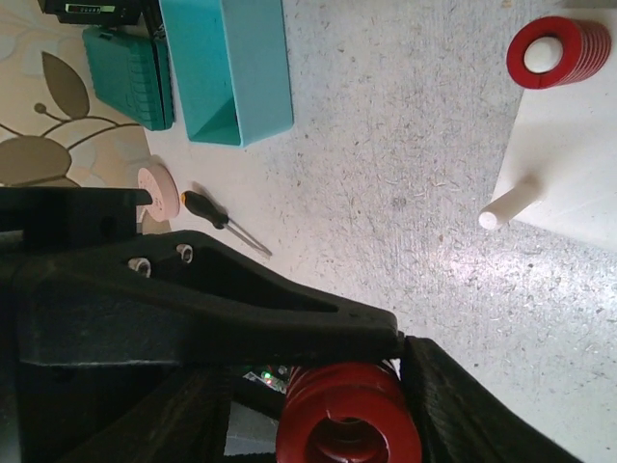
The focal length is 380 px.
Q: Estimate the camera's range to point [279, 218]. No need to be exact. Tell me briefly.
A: Relative to the camera, point [279, 218] sits at a depth of 46 cm.
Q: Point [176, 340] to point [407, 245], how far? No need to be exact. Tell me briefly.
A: Straight-line distance, point [176, 340] to point [407, 245]: 29 cm.
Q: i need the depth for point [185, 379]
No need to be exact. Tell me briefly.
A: From the lens, point [185, 379] is about 7 cm away.
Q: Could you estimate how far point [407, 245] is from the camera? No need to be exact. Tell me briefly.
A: Point [407, 245] has a depth from the camera of 34 cm.
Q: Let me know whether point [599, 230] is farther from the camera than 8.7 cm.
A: yep
